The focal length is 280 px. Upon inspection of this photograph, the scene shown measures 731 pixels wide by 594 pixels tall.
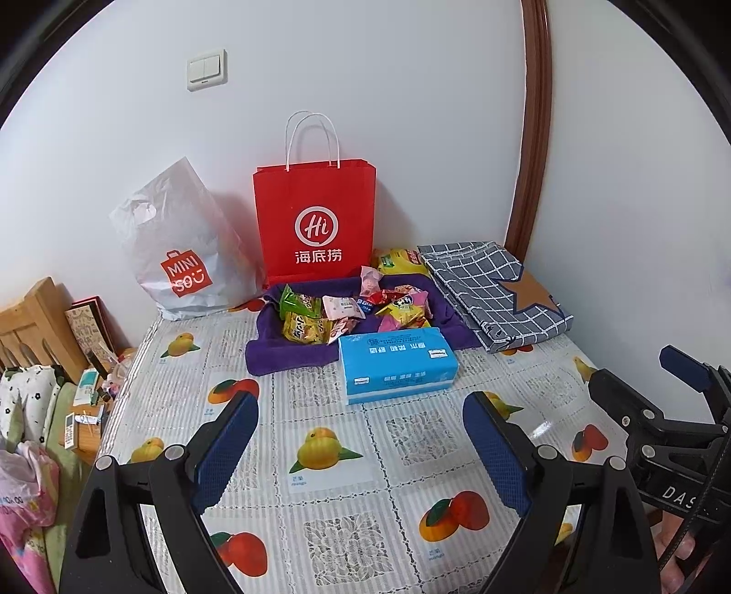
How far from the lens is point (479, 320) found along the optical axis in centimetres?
46.8

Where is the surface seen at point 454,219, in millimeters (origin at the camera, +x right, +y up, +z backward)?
(251, 264, -694)

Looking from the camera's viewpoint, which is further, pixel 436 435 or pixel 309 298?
pixel 309 298

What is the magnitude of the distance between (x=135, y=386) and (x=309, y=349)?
331 millimetres

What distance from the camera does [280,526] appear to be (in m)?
0.23

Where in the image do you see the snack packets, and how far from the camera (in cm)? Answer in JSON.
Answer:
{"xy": [352, 313], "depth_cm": 50.9}

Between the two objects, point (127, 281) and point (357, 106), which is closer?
point (357, 106)

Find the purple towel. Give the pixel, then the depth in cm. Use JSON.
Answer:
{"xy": [273, 357], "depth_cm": 40.6}

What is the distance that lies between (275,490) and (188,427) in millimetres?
162

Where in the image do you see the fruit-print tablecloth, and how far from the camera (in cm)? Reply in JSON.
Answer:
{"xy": [319, 502], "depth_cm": 25.5}

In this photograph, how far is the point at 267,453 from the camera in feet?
1.00

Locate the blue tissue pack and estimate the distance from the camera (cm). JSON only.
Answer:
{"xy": [397, 363], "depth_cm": 36.0}

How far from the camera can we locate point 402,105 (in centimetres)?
48.9

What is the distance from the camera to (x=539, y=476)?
2.37 inches

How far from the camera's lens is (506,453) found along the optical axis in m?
0.07

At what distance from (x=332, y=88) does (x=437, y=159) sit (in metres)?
0.30

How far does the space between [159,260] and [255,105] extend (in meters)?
0.37

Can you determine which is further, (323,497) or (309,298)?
(309,298)

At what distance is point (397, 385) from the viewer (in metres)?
0.36

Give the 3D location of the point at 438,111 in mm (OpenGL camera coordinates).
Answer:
(180, 481, -506)

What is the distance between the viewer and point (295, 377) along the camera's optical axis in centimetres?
41.2
